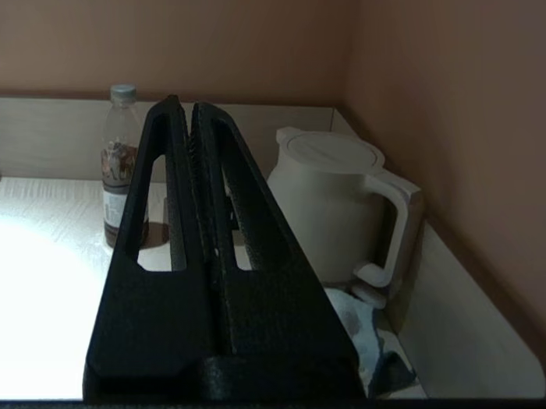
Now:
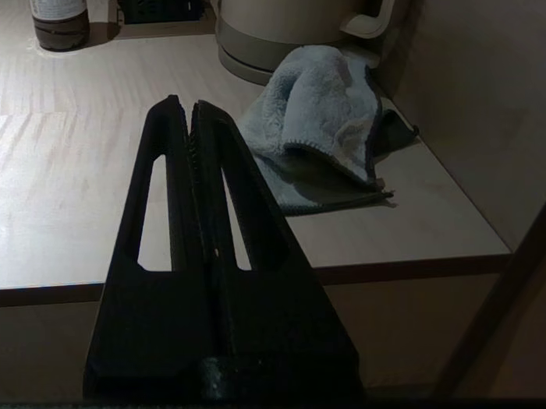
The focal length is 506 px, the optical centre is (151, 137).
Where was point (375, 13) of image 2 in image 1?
[382, 266]
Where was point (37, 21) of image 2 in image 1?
[107, 225]
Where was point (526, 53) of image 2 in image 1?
[487, 344]
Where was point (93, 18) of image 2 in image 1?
[150, 216]
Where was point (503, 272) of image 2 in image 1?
out of view
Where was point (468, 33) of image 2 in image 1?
[449, 309]
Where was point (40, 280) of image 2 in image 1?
out of view
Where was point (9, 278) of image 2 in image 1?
out of view
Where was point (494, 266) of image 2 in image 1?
out of view
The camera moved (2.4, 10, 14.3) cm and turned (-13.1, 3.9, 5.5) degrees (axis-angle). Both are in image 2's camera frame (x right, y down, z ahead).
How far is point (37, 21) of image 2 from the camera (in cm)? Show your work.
Match in image 1: (107, 225)
Lens distortion: small
Without the rotation = (107, 225) rotated by (13.1, -3.9, -5.5) degrees = (76, 114)
Shift in y = 114 - 21 = 93 px
Pixels from centre = 114 - 137 = -23 px
Depth = (focal length × move down - pixels from centre × move ahead) / shift = (506 × 10 - (-23) × 14.3) / 93 = (5060 - (-328.9)) / 93 = 5388.9 / 93 = 57.9 cm
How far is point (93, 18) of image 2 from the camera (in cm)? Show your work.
Match in image 1: (150, 216)
Lens distortion: small
Without the rotation = (150, 216) rotated by (13.1, -3.9, -5.5) degrees = (118, 101)
Shift in y = 101 - 18 = 83 px
Pixels from centre = 101 - 137 = -36 px
Depth = (focal length × move down - pixels from centre × move ahead) / shift = (506 × 10 - (-36) × 14.3) / 83 = (5060 - (-514.8)) / 83 = 5574.8 / 83 = 67.2 cm
